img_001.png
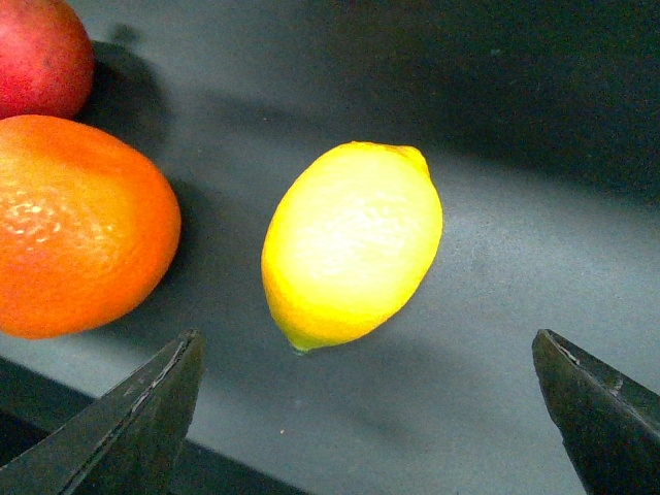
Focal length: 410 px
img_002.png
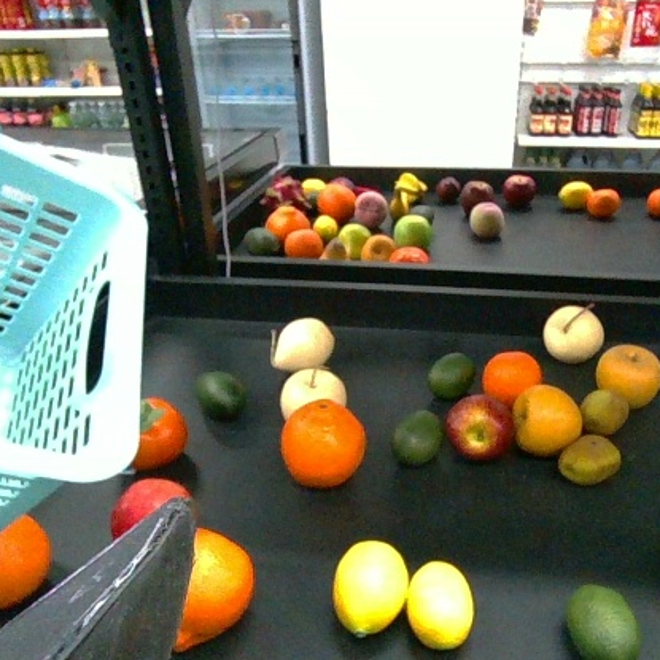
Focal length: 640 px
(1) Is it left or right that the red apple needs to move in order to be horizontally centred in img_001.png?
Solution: right
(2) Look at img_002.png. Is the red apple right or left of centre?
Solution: right
